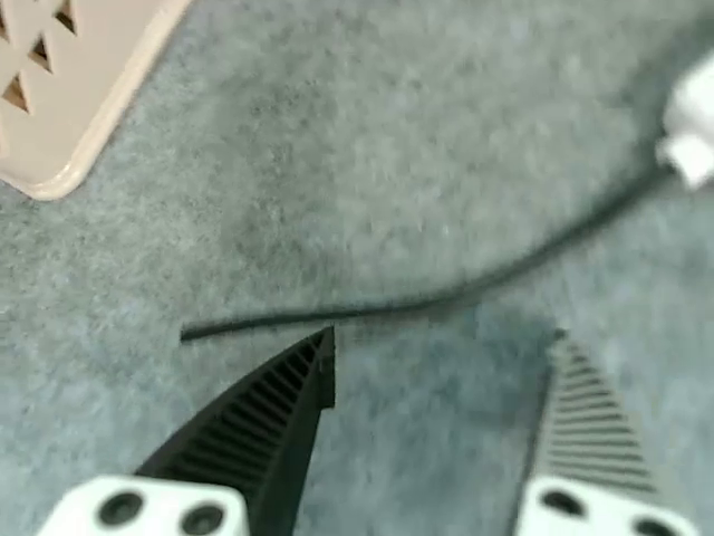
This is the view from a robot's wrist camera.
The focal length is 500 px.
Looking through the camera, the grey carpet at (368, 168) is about 12.1 cm away.
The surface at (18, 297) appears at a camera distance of 14.9 cm.
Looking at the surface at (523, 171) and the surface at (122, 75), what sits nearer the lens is the surface at (523, 171).
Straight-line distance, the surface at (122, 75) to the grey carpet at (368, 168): 8.9 cm.
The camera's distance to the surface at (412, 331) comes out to 11.0 cm.
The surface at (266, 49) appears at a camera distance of 13.8 cm.
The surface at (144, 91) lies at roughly 14.9 cm from the camera.
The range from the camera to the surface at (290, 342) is 11.8 cm.
